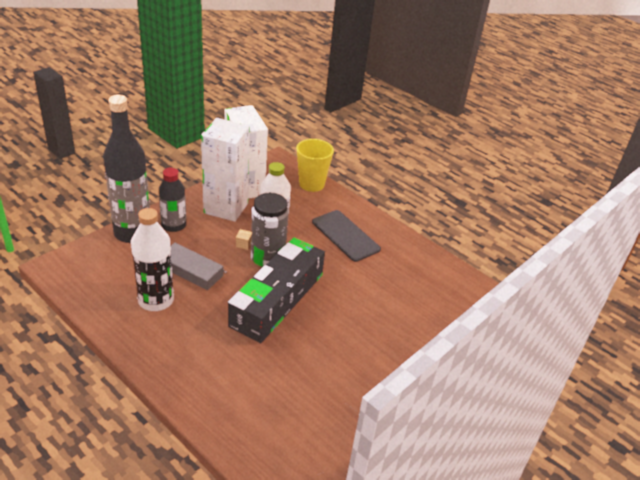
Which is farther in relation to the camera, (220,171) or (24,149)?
(24,149)

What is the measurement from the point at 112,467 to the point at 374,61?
2765 mm

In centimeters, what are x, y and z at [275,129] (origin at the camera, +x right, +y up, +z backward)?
(-22.5, 55.8, -352.4)

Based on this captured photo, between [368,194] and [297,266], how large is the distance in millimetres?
1910

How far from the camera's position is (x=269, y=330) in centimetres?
123.0

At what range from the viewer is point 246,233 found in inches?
55.37

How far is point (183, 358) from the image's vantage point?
118.1 cm

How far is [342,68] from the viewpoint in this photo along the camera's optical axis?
357.0 centimetres

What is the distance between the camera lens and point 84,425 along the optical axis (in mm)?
2118

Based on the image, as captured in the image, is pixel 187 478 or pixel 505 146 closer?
pixel 187 478

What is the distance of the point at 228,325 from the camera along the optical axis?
1.240 meters

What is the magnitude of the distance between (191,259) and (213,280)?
0.063m

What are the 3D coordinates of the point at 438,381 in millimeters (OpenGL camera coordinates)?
(124, -148, -731)

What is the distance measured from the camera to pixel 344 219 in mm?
1497

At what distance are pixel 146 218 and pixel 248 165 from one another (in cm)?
36.2

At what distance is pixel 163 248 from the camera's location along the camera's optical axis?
1.181 meters

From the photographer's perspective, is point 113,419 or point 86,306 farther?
point 113,419
